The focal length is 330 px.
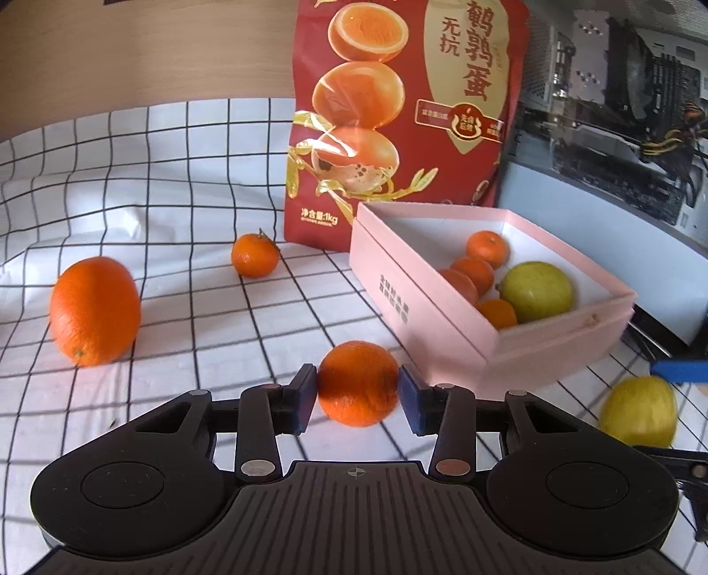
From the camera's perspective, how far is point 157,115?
279 mm

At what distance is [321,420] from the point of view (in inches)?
6.89

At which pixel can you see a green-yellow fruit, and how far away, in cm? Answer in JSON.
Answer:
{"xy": [537, 292], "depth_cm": 24.4}

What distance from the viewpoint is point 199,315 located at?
0.788 ft

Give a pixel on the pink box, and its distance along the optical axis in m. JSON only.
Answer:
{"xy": [425, 319], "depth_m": 0.206}

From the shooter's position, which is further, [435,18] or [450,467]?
[435,18]

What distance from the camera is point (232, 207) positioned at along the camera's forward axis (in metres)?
0.33

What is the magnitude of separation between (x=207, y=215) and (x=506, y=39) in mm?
396

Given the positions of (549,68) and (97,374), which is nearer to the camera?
(97,374)

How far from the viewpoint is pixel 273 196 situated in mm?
373

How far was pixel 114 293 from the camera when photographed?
0.550ft

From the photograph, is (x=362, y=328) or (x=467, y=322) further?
(x=362, y=328)

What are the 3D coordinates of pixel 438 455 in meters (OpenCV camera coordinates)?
(0.019, 0.037, 0.066)

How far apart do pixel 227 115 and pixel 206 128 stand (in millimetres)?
27

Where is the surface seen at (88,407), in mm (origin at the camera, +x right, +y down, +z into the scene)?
(-164, 72, 146)

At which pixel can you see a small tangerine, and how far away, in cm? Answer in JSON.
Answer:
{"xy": [255, 254], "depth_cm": 28.7}

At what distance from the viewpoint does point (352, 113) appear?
28.6 centimetres

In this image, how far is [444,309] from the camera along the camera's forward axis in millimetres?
187

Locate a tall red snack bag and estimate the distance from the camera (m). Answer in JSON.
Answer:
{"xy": [407, 110], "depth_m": 0.288}

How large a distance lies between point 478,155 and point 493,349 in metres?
0.26

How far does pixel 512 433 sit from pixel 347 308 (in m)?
0.21

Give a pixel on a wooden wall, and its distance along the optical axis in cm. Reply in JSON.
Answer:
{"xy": [145, 48], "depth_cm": 23.1}

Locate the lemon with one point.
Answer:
[637,412]
